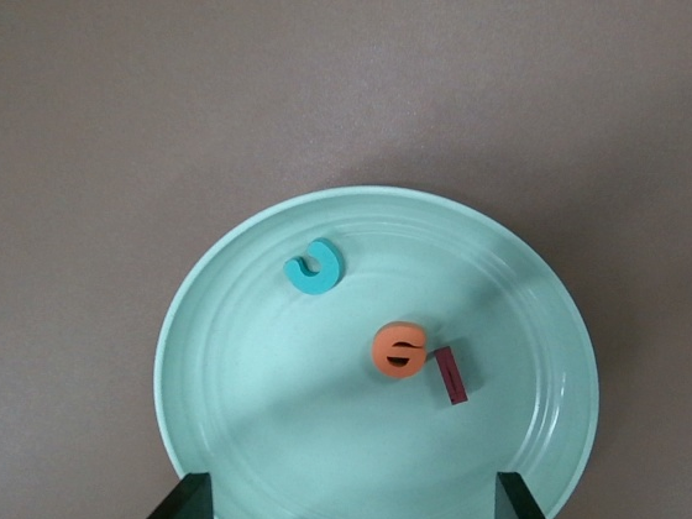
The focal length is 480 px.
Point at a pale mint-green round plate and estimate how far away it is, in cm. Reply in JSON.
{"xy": [352, 478], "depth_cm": 24.2}
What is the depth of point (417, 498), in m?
0.242
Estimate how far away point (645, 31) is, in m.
0.191
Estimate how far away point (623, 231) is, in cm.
21.2
